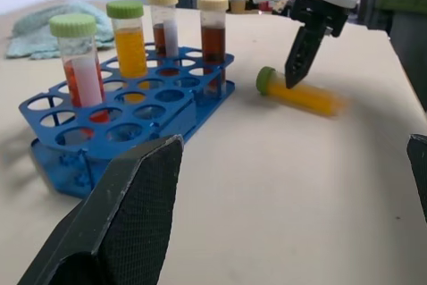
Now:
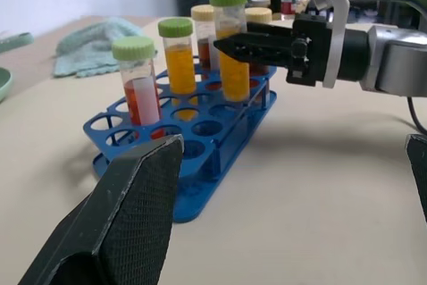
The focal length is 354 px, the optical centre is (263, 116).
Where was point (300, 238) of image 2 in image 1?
[233, 226]
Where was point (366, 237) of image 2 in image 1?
[300, 226]
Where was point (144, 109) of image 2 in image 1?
[85, 90]
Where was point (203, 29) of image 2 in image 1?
[159, 15]
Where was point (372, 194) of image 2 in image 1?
[313, 185]
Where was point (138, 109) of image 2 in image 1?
[78, 90]
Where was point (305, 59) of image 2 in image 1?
moved
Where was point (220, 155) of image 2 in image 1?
hidden
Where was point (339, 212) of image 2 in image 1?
[278, 201]
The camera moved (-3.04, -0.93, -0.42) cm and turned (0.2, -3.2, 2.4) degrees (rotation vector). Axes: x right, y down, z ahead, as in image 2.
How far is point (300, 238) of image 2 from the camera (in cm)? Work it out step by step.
In image 1: (233, 226)
Lens distortion: small
Corrected for the turn = (233, 226) rotated by (-0.2, 3.2, -2.4) degrees = (257, 228)
Disparity in x = 257 - 300 = -43 px
Pixels from centre = 257 - 263 = -6 px
Depth = (focal length * move right - pixels from centre * move ahead) / disparity = (354 * (-3.04) - (-6) * (-0.42)) / (-43) = (-1076.16 - 2.52) / (-43) = -1078.68 / (-43) = 25.1 cm
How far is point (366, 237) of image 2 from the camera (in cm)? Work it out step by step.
In image 1: (300, 226)
Lens distortion: small
Corrected for the turn = (300, 226) rotated by (-0.2, 3.2, -2.4) degrees = (325, 226)
Disparity in x = 325 - 366 = -41 px
Pixels from centre = 325 - 263 = 62 px
Depth = (focal length * move right - pixels from centre * move ahead) / disparity = (354 * (-3.04) - 62 * (-0.42)) / (-41) = (-1076.16 - (-26.04)) / (-41) = -1050.12 / (-41) = 25.6 cm
